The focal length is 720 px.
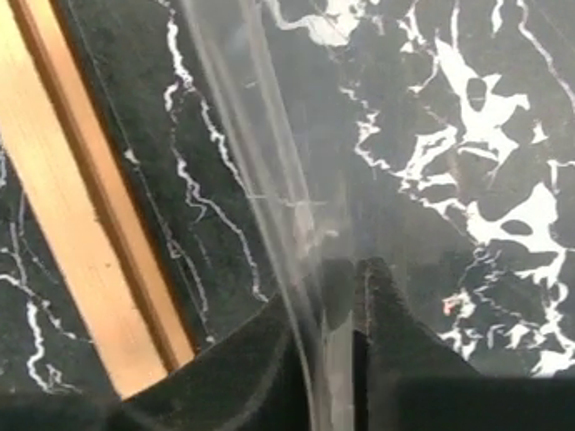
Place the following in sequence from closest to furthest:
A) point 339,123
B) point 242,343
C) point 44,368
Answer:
1. point 242,343
2. point 339,123
3. point 44,368

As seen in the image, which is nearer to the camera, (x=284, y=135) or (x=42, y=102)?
(x=42, y=102)

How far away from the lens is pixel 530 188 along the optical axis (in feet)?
0.681

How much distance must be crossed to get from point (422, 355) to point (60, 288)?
0.149 metres

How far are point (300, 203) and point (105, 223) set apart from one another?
0.174 feet

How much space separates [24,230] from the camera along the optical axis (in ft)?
0.689

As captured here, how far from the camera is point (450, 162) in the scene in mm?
205

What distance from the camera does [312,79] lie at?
198mm

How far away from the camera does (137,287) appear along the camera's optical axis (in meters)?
0.200

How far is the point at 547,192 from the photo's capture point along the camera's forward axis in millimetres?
208

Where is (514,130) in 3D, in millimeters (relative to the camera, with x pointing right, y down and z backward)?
(66, -25, -202)

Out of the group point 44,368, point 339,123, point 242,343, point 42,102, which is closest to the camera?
point 242,343

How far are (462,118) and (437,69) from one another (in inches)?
0.64

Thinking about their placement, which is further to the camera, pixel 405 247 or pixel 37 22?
pixel 405 247

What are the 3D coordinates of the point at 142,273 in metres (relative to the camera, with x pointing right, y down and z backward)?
(-0.039, 0.016, -0.206)

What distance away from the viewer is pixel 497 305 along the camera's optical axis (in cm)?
21.9

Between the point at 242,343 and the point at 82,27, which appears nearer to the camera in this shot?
the point at 242,343

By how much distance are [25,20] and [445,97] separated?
11.0 cm

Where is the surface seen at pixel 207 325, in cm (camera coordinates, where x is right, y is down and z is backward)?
(-1.1, 1.6, -10.6)

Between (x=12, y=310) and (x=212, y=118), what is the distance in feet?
0.263

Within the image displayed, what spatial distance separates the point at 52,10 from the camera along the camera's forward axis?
0.189m

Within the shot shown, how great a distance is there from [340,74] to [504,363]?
12.5cm

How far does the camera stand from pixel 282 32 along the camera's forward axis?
0.636 ft
